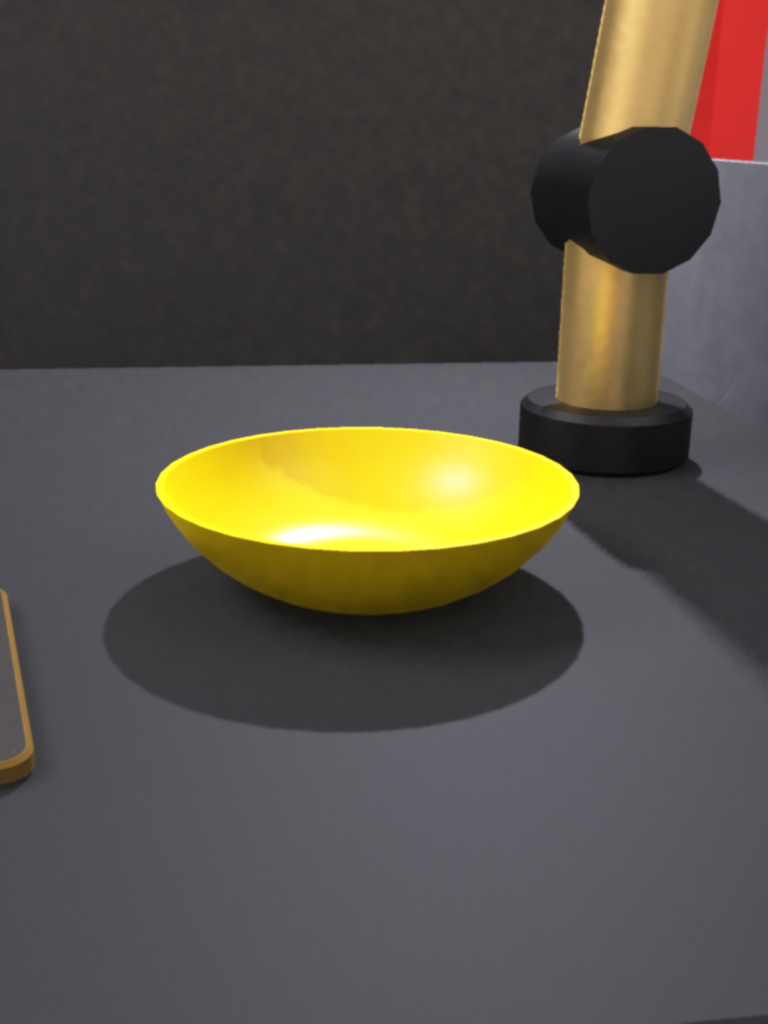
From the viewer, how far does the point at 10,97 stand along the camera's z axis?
35.55 inches

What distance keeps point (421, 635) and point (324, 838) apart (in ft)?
0.457

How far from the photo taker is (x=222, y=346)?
0.987 meters

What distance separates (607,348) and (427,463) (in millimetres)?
151

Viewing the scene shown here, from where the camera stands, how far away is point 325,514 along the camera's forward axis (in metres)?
0.554

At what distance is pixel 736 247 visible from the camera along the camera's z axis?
796 mm

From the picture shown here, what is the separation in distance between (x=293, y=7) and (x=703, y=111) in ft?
7.540

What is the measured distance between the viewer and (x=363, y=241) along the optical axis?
0.976 meters

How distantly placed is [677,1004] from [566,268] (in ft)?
1.552

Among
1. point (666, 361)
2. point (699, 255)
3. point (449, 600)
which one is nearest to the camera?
point (449, 600)

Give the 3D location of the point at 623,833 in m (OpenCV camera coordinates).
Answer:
(0.067, 0.090, 0.326)

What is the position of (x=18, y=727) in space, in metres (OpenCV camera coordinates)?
(-0.113, 0.067, 0.361)

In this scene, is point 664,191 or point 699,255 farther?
point 699,255

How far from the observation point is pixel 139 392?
33.36 inches

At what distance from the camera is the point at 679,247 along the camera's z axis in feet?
2.057

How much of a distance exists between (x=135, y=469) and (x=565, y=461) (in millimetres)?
243

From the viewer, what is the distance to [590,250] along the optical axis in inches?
24.99

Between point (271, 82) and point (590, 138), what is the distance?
383 millimetres

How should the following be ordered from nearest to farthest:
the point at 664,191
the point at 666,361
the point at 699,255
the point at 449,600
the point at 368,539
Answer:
the point at 449,600
the point at 368,539
the point at 664,191
the point at 699,255
the point at 666,361

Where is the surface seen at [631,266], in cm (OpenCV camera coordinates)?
(13.2, -13.1, 62.4)

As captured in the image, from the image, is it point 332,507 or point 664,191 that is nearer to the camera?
point 332,507

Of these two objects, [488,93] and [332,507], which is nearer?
[332,507]

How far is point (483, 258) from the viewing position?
0.995m
